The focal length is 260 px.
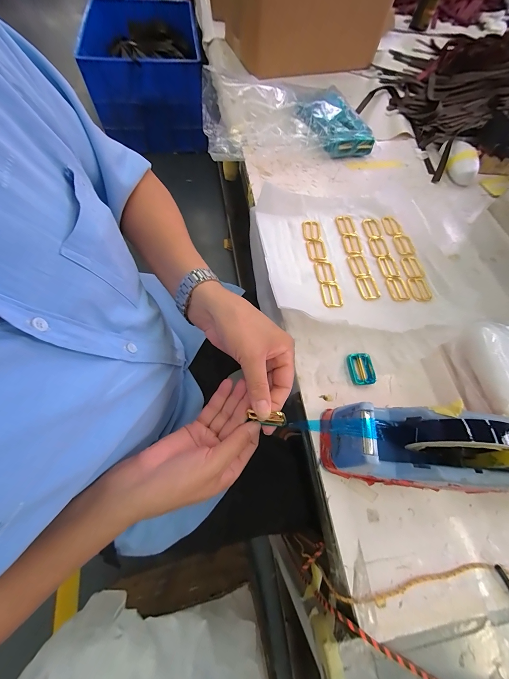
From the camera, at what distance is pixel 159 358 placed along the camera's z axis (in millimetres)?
312

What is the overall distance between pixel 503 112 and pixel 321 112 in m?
0.37

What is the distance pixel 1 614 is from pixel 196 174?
6.764ft

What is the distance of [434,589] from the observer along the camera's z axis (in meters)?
0.27

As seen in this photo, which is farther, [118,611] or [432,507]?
[118,611]

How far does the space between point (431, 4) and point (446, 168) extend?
0.85m

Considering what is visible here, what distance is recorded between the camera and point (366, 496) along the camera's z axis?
0.994 ft

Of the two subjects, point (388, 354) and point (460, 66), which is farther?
point (460, 66)

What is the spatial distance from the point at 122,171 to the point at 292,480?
1.686 feet

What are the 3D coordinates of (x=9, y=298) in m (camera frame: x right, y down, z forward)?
(-0.168, -0.028, 0.181)

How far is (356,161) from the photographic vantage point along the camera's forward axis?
591 mm

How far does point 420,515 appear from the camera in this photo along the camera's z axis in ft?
0.98

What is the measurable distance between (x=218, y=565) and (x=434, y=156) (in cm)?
112.6

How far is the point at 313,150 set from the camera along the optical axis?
0.56 meters

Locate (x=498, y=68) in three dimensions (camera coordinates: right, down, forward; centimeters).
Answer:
(65.6, -72.8, 71.0)

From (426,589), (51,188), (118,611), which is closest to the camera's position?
(51,188)

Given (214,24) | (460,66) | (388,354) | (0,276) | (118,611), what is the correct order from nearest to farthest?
(0,276)
(388,354)
(118,611)
(460,66)
(214,24)

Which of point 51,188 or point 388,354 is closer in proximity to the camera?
point 51,188

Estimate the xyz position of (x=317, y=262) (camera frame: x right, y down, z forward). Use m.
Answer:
(0.106, -0.131, 0.449)

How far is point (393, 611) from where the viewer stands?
0.26 metres

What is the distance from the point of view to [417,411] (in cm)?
27.8

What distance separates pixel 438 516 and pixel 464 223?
52.3cm

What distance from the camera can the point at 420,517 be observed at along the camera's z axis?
29.7 cm
